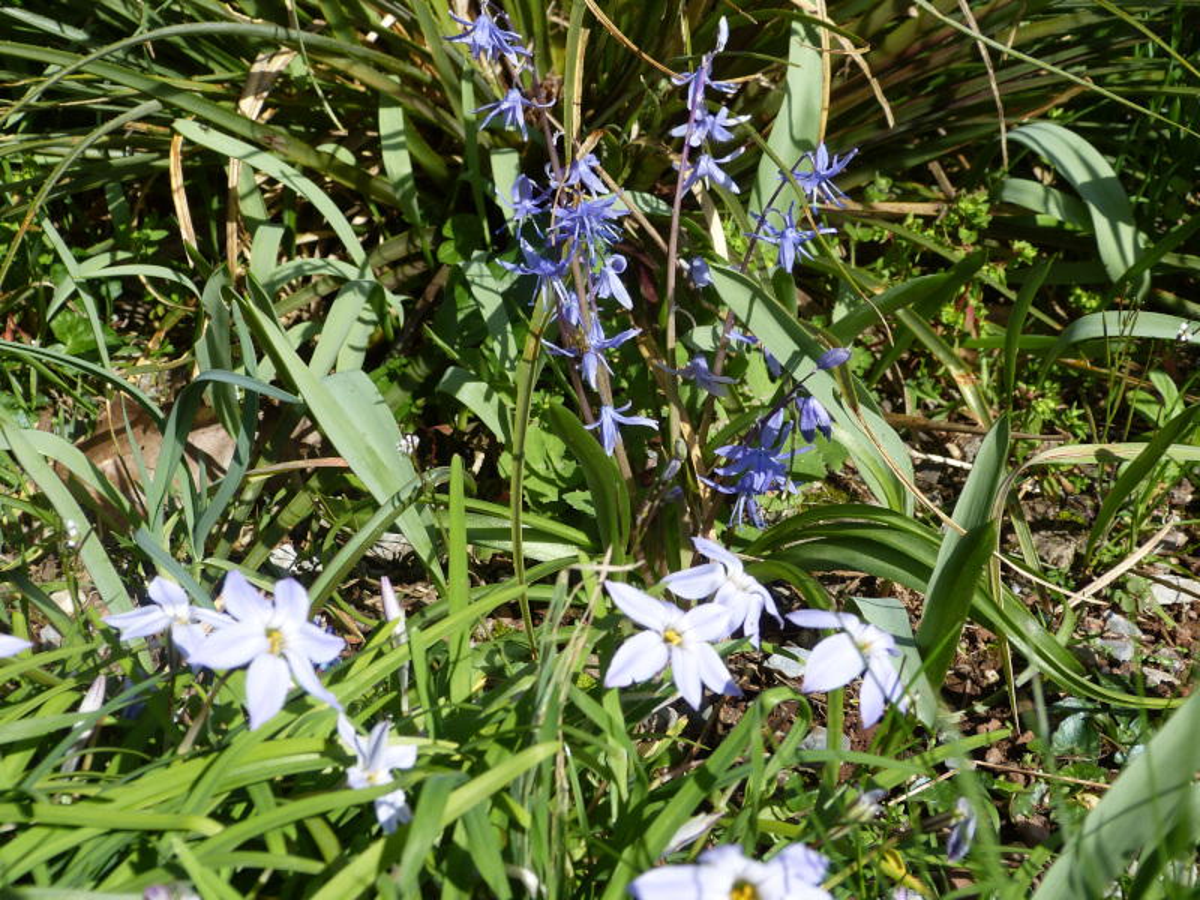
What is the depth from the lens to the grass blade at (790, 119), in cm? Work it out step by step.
Edge pixels: (818, 25), (775, 206)
Physical size across the view ~ 8.2 cm
Size in pixels = sqrt((818 - 775)**2 + (206 - 25)**2) = 186 px
Focal length ~ 1800 px
Distance = focal length * physical size / size in pixels = 1800 * 8.2 / 186 = 79.4 cm
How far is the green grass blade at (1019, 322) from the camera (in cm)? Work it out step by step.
Edge pixels: (1052, 258), (1009, 406)
Physical size across the view ~ 6.9 cm
Size in pixels = sqrt((1052 - 1009)**2 + (406 - 258)**2) = 154 px
Distance = focal length * physical size / size in pixels = 1800 * 6.9 / 154 = 80.6 cm
